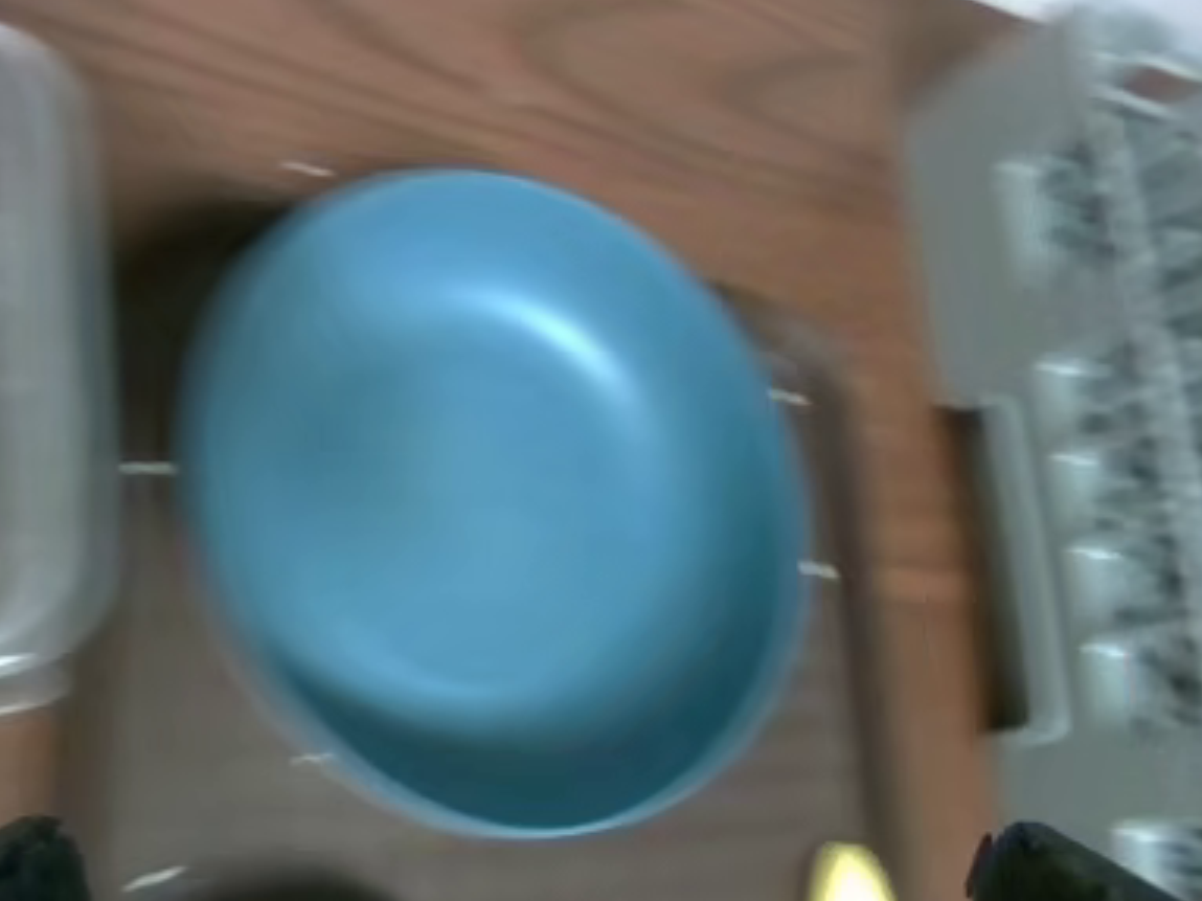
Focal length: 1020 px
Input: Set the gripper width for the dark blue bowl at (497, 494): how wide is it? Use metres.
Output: 0.195
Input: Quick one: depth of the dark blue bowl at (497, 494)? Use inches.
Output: 13.8
